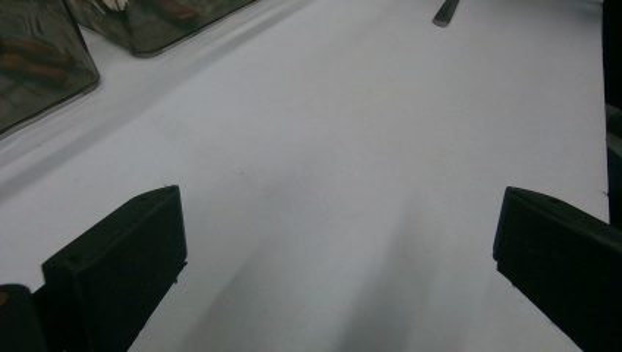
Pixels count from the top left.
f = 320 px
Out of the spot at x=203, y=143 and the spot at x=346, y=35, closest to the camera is the spot at x=203, y=143.
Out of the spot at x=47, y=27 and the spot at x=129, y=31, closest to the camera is the spot at x=47, y=27.
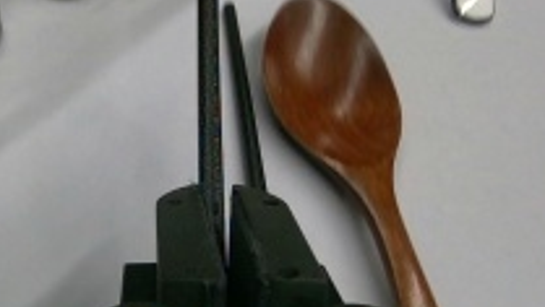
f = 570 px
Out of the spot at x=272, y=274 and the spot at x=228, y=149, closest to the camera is the spot at x=272, y=274.
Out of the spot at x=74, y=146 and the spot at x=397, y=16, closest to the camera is the spot at x=74, y=146.
